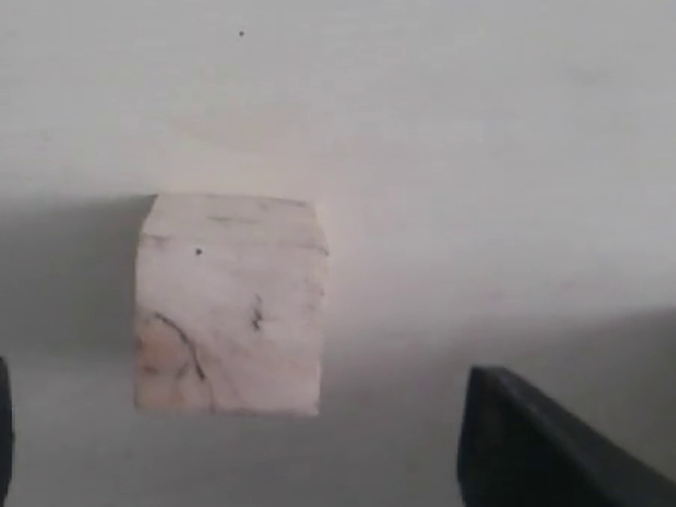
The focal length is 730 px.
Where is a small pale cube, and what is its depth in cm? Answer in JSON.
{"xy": [231, 268], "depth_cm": 15.3}
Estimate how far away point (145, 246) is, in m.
0.153
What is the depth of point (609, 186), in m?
0.184
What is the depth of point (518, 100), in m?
0.179
